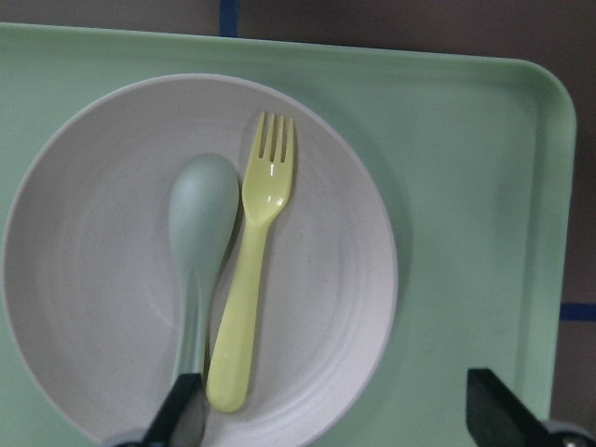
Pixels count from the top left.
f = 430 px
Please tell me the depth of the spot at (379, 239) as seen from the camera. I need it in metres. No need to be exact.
0.22 metres.
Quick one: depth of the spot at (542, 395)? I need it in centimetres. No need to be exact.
24 centimetres.
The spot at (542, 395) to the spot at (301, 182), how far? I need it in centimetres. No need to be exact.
18 centimetres.
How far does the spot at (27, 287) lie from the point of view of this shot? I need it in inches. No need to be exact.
9 inches.
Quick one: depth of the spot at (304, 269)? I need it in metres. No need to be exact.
0.24 metres.
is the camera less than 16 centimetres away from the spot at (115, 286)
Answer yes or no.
No.
